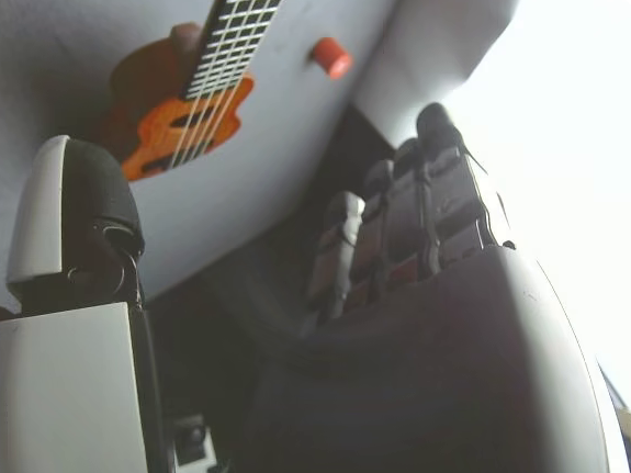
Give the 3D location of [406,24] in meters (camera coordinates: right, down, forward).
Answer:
(0.104, -0.241, 0.402)

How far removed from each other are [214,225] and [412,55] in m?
0.381

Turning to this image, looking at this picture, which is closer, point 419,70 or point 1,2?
point 1,2

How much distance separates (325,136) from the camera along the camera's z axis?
582 millimetres

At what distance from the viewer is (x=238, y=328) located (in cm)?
73.9

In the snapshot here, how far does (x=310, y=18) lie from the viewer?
1.063 ft

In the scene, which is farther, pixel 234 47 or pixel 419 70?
pixel 419 70

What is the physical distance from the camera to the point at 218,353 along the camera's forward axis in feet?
2.331

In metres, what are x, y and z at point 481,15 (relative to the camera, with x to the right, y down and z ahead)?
(0.161, -0.214, 0.338)

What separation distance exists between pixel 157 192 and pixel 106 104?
0.146 meters

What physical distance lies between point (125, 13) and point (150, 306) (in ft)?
1.906

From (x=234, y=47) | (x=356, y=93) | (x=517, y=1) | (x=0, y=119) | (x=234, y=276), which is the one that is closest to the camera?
(x=234, y=47)

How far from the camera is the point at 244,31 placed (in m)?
0.159

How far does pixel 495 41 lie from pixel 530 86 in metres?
0.072

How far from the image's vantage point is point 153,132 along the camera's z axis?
0.232 m

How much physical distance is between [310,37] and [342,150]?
1.055ft

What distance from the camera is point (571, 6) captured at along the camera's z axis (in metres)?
0.306

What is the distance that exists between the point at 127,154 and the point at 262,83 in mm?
163

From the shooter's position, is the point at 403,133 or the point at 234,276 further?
the point at 234,276

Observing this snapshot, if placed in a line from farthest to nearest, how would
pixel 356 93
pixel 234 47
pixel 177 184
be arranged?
pixel 356 93, pixel 177 184, pixel 234 47

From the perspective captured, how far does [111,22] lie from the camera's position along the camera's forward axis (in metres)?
0.217

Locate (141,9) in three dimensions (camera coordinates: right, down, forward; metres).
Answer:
(-0.106, -0.139, 0.222)

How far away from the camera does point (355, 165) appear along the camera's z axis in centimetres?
67.4
